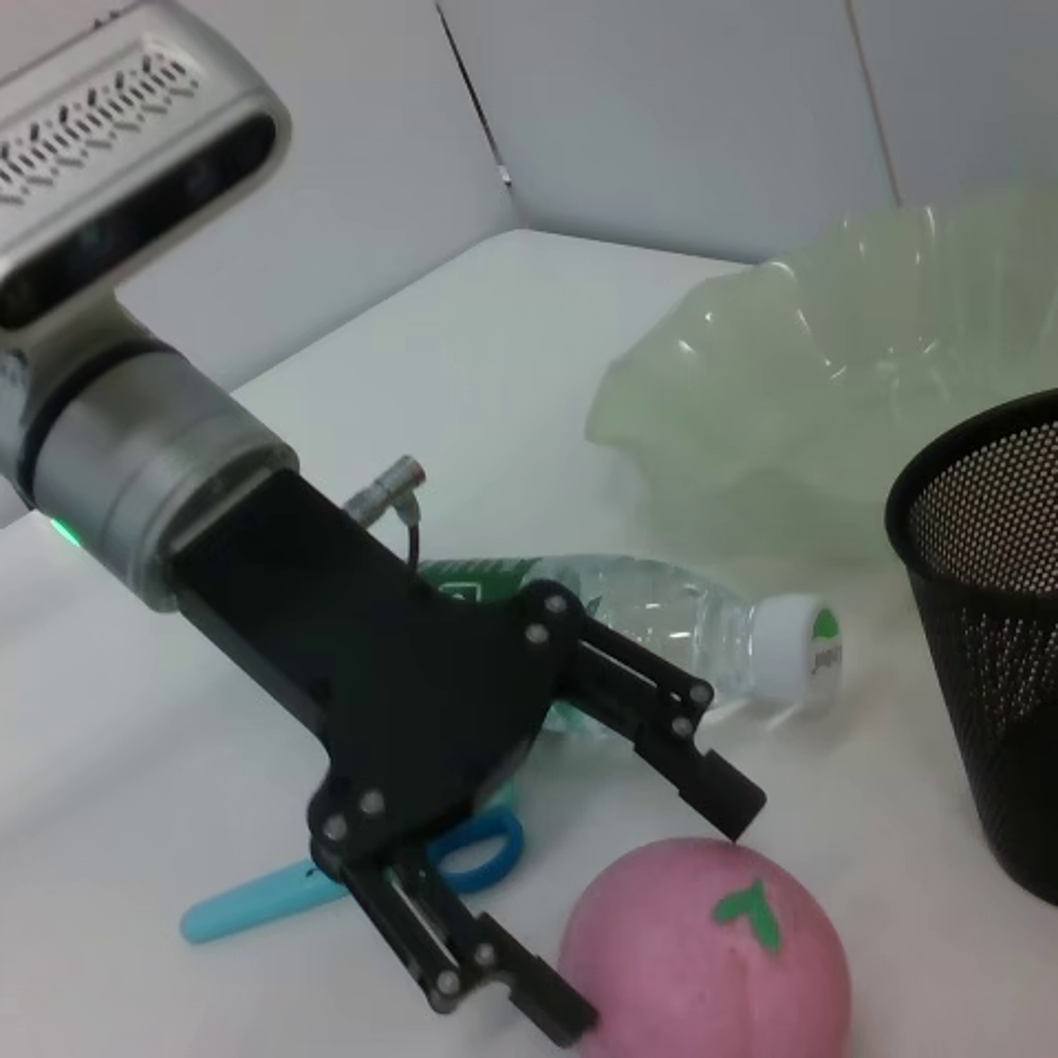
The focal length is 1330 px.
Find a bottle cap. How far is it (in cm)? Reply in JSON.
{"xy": [796, 638], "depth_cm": 39.3}
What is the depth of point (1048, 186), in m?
0.52
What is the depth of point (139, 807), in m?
0.53
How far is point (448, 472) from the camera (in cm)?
66.8
